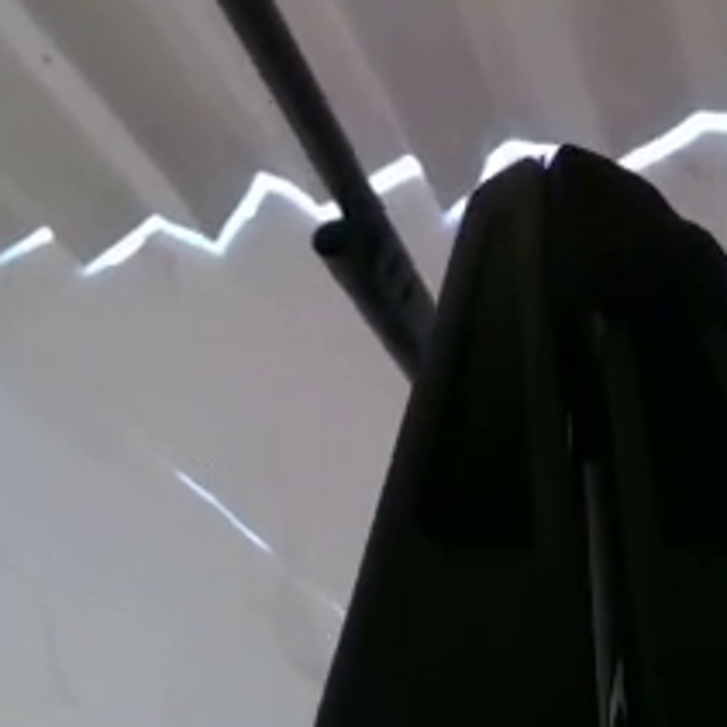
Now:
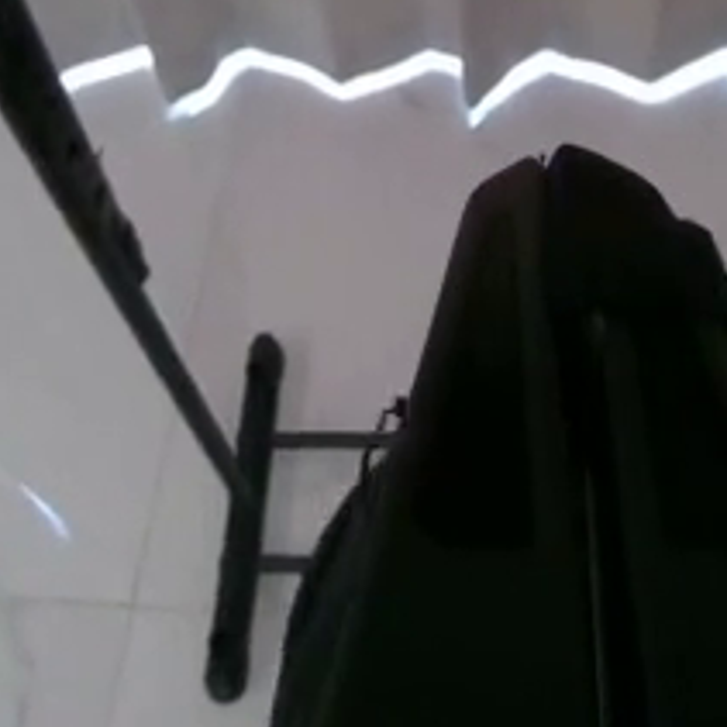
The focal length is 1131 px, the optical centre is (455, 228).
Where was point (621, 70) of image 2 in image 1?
out of view
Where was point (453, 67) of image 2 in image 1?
out of view
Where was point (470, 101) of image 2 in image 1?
out of view
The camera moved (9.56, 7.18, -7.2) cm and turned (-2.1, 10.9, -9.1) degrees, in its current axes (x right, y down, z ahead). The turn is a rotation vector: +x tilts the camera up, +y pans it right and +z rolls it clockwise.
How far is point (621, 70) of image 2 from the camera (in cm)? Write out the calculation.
In image 1: out of view, so can't triangulate
Depth ≈ 149.2 cm
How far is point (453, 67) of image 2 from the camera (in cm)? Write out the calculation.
In image 1: out of view, so can't triangulate
Depth ≈ 149.0 cm
